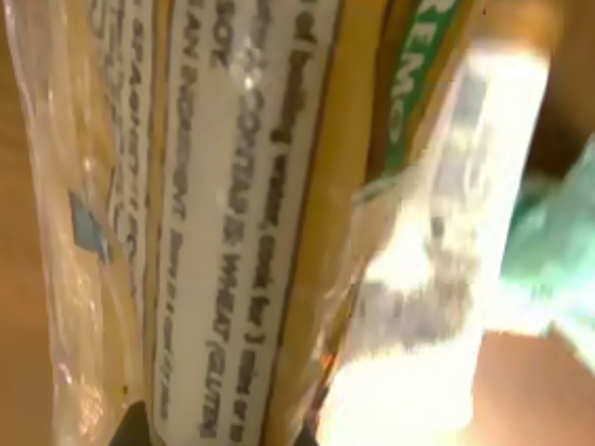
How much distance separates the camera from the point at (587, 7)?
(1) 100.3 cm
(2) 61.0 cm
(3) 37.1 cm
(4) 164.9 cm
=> (3)
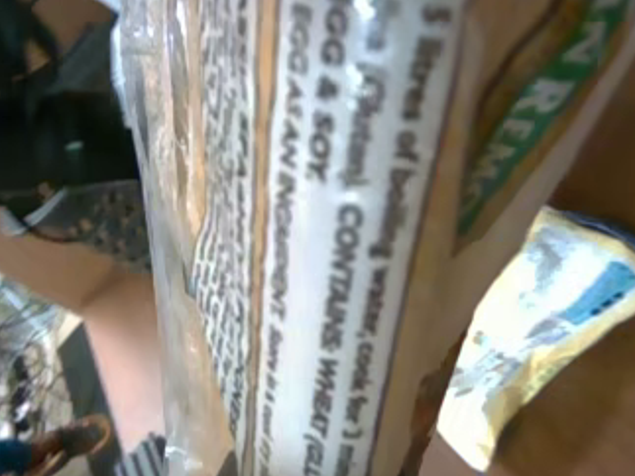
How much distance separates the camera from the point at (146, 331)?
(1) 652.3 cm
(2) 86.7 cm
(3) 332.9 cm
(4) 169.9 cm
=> (2)
